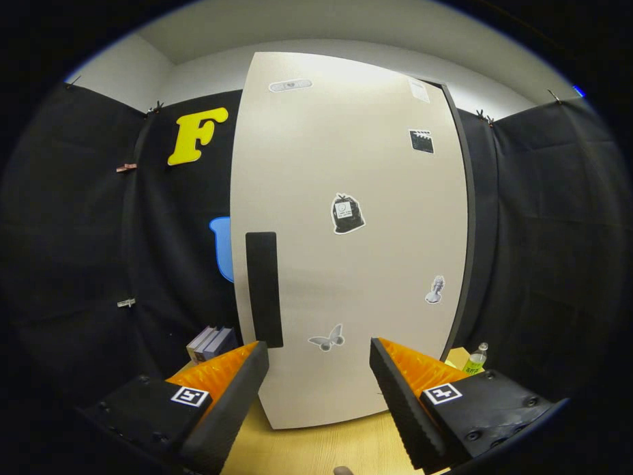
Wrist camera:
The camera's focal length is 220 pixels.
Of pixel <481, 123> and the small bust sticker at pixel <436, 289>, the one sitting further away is pixel <481, 123>.
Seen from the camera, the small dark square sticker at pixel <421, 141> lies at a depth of 27.2cm.
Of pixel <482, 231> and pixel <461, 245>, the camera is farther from pixel <482, 231>.
